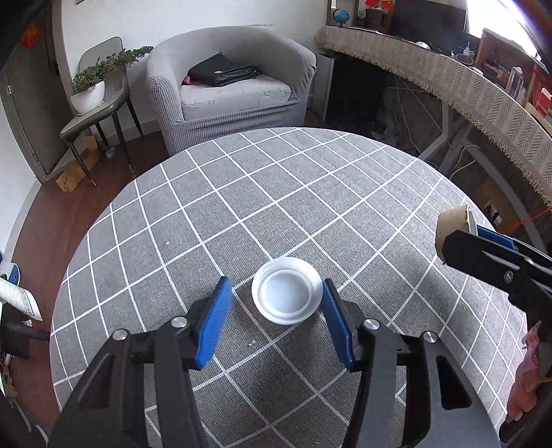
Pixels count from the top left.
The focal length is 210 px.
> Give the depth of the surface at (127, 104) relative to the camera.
Maybe 91.5 centimetres.
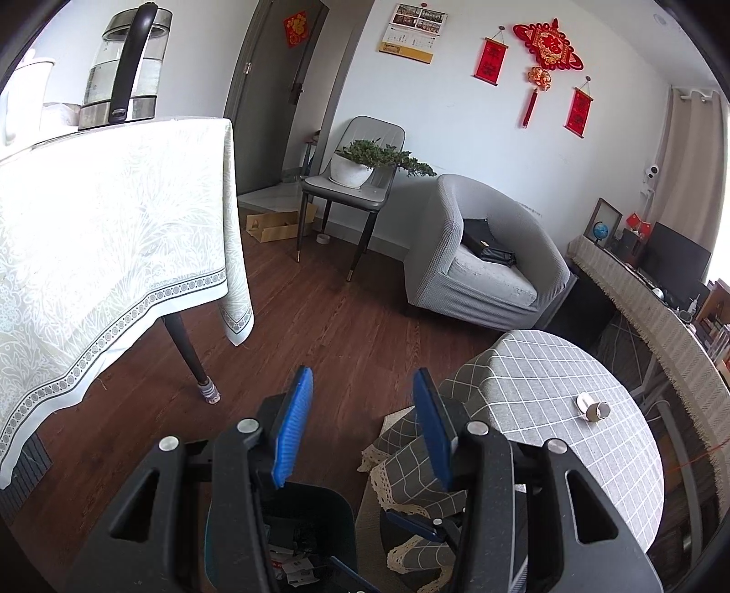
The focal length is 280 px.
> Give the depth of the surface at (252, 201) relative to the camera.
Maybe 205.6 centimetres.
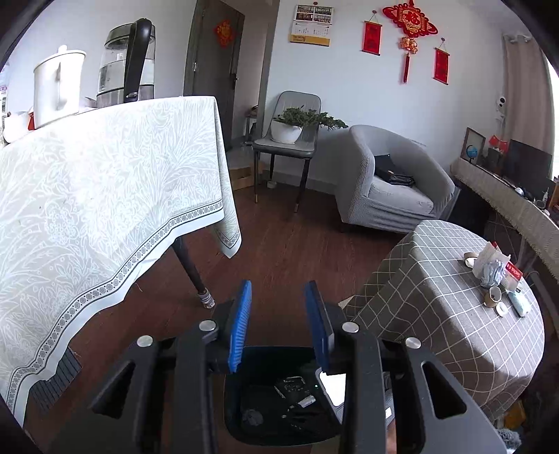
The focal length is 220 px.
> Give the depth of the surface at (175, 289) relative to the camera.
Maybe 82.1 centimetres.
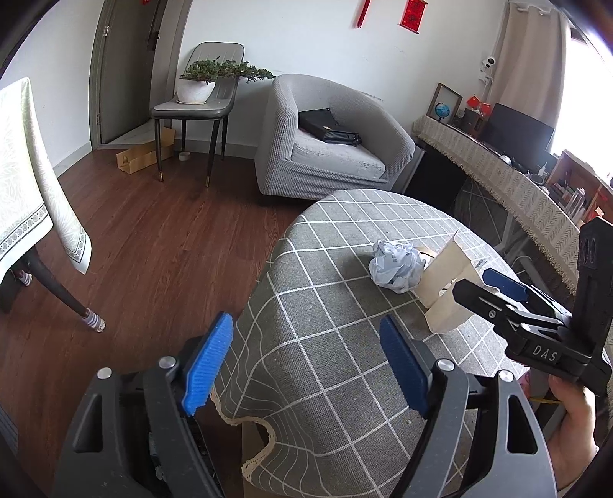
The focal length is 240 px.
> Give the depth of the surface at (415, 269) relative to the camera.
Maybe 19.8 centimetres.
